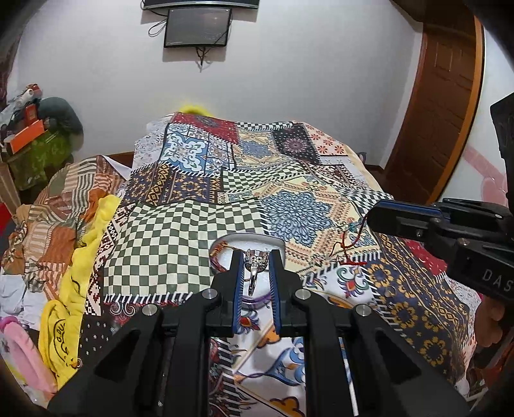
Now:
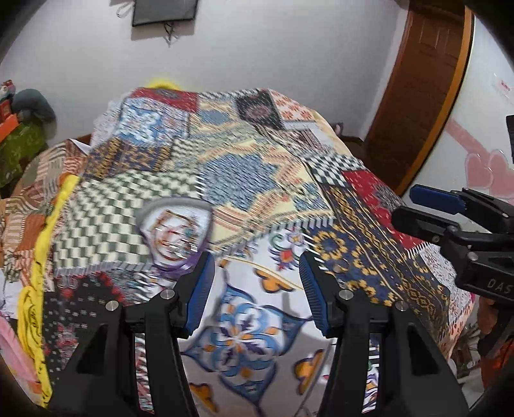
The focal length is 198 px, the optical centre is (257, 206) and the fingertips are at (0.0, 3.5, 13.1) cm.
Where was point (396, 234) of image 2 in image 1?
[426, 263]
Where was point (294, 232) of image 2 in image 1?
[354, 266]
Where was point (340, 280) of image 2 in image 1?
[391, 302]
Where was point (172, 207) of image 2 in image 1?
[242, 242]
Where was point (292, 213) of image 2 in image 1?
[350, 249]
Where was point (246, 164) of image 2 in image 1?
[301, 202]
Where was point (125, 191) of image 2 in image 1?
[186, 222]
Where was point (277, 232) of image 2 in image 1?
[341, 265]
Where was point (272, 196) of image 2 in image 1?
[330, 234]
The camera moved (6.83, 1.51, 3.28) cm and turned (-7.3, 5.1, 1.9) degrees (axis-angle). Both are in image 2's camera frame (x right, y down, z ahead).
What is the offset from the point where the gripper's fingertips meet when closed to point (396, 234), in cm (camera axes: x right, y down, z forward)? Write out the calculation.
Match in image 1: (426, 263)
Lens distortion: too large to triangulate
Estimated depth ≈ 25.2 cm
Right of the camera ≈ 21.9 cm
Down from the camera ≈ 4.3 cm
From the fingertips = (right, down, depth) − fingertips = (21.9, 4.3, 25.2) − (0.0, 3.5, 13.1) = (21.9, 0.8, 12.1) cm
Between the fingers? no
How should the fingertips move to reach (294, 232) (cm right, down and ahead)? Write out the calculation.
Match in image 1: (354, 266)
Lens distortion: too large to triangulate
Estimated depth ≈ 21.9 cm
Right of the camera = (x − centre x) × depth / focal length = (294 − 257) × 21.9 / 198 = 4.1 cm
Down from the camera = (y − centre y) × depth / focal length = (232 − 206) × 21.9 / 198 = 2.9 cm
From the fingertips = (right, down, depth) − fingertips = (4.1, 2.9, 21.9) − (0.0, 3.5, 13.1) = (4.1, -0.6, 8.8) cm
Between the fingers? no
